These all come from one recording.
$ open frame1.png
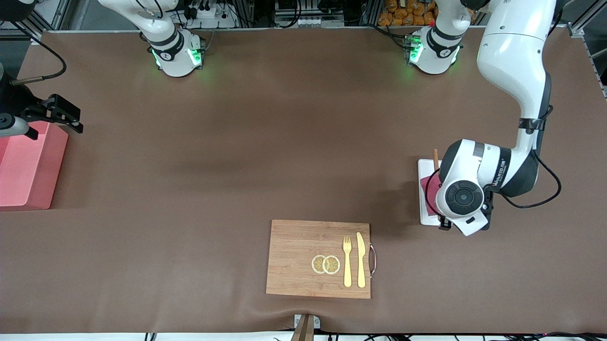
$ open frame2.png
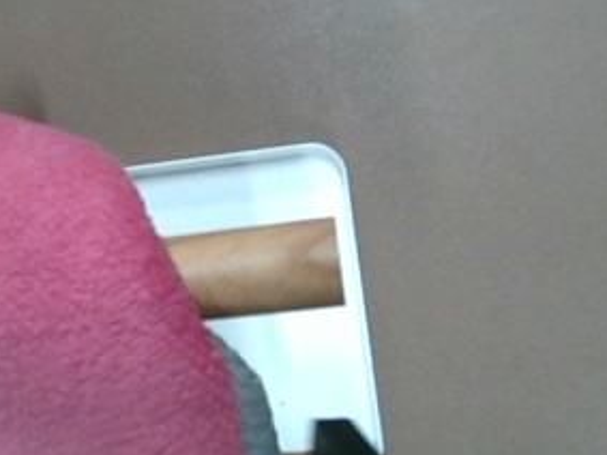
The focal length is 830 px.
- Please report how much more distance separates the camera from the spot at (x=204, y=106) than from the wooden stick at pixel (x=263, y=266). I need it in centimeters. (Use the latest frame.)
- Approximately 13.1 cm.
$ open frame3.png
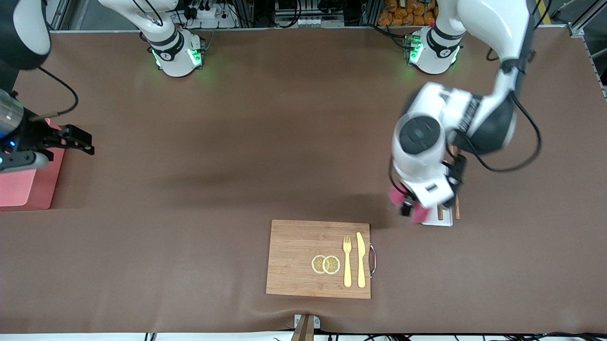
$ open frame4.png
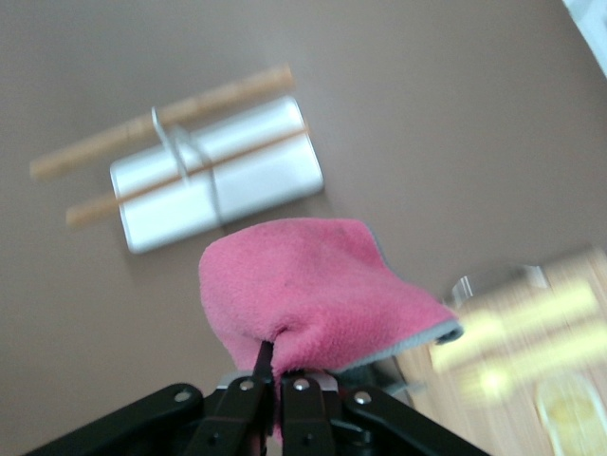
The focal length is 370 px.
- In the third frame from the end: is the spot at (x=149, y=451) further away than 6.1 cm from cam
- Yes.
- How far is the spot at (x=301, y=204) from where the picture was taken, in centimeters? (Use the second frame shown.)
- Approximately 26.2 cm.
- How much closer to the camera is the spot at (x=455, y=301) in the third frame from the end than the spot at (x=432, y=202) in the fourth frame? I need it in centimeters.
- 14.9 cm.
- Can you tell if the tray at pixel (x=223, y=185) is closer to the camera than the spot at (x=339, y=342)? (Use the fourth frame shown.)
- No.
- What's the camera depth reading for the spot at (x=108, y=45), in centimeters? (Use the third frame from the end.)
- Approximately 27.1 cm.
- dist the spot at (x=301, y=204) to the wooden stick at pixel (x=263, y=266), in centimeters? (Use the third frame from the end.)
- Approximately 12.5 cm.
